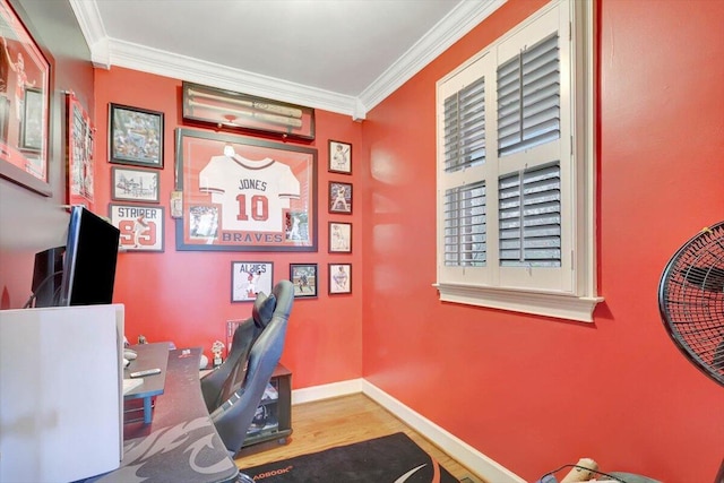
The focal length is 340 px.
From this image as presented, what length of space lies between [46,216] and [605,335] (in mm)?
2371

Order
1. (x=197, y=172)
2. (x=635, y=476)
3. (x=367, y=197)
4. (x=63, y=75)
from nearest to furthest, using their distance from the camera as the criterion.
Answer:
1. (x=635, y=476)
2. (x=63, y=75)
3. (x=197, y=172)
4. (x=367, y=197)

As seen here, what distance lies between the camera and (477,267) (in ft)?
6.30

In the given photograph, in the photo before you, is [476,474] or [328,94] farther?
[328,94]

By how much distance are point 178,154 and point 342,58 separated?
1402 millimetres

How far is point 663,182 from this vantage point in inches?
47.6

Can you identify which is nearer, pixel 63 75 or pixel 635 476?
pixel 635 476

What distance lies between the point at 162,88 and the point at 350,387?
2.87 metres

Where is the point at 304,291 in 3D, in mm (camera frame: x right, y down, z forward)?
(-495, 432, 2959)

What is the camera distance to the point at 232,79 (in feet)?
8.79

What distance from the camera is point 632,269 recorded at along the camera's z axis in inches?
50.8

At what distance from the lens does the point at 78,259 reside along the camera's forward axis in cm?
110

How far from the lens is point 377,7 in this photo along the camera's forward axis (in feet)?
6.45

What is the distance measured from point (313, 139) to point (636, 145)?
2.32 metres

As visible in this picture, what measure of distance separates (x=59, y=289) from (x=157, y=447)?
37.9 inches

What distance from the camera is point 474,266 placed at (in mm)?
1945

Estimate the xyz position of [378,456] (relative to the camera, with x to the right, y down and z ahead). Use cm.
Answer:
(10, 132, 210)

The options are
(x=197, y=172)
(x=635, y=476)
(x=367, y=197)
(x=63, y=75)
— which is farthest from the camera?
(x=367, y=197)

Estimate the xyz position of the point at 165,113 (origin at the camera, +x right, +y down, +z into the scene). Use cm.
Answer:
(-145, -94, 252)

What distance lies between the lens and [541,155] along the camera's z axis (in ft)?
5.17

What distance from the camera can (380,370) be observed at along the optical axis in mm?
2900

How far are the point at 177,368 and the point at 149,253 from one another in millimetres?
1151

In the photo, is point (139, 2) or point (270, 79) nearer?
point (139, 2)
